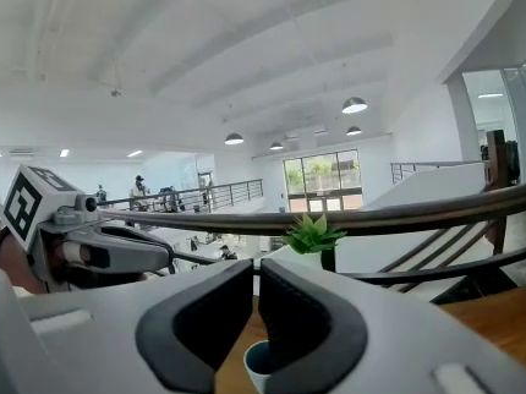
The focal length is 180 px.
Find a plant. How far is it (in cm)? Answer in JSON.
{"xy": [310, 235], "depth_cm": 49.4}
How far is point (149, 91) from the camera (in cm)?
436.7
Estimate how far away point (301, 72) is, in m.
4.365
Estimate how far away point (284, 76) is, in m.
4.482
